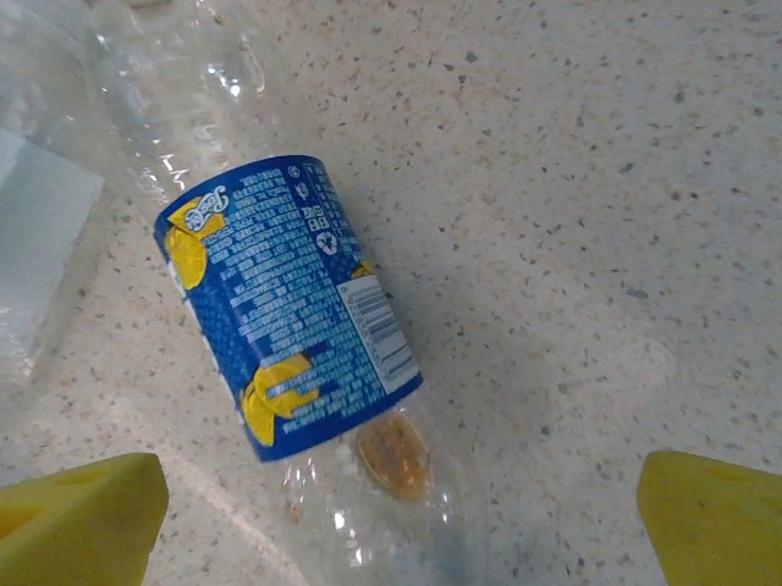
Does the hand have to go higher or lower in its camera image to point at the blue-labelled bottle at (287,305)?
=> up
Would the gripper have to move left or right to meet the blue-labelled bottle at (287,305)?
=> left
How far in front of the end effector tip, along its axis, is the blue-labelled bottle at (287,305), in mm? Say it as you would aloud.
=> forty-four millimetres
